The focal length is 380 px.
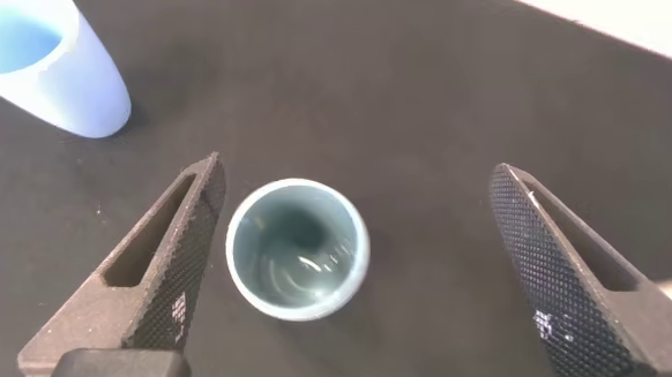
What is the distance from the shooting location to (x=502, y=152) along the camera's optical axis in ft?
1.084

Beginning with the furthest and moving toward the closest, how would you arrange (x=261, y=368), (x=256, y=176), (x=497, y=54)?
(x=497, y=54) → (x=256, y=176) → (x=261, y=368)

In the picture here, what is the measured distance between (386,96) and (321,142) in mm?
75

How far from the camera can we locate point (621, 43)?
1.243 ft

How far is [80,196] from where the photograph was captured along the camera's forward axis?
0.979 feet

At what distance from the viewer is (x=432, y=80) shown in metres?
0.351

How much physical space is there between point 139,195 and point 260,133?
0.365 feet

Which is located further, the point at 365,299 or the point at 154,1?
the point at 154,1

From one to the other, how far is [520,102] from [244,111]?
253 mm

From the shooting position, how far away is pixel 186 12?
0.365 metres

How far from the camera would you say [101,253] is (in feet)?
0.934

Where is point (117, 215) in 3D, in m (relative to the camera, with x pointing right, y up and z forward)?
(-0.175, -0.021, 0.295)

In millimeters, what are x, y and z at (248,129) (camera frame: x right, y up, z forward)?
(-76, 51, 325)

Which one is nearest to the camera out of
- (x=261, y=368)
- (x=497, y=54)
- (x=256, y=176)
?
(x=261, y=368)

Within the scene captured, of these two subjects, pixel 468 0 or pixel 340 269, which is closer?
pixel 340 269

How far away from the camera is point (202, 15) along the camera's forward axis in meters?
0.364

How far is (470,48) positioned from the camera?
1.197ft

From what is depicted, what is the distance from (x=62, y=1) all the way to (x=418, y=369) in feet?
1.131

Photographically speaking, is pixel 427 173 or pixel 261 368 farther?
pixel 427 173

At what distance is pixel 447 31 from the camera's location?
370 mm

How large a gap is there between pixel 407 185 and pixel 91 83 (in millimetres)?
247

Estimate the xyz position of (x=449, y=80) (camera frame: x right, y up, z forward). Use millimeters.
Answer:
(106, 102, 352)

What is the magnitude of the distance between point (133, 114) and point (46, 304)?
0.539 ft
